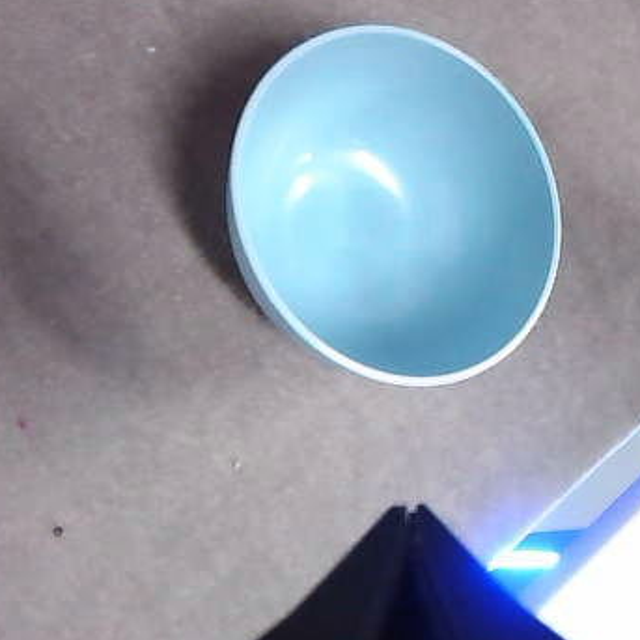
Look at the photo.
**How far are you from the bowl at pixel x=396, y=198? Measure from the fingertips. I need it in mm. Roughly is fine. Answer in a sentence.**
It's 226 millimeters.

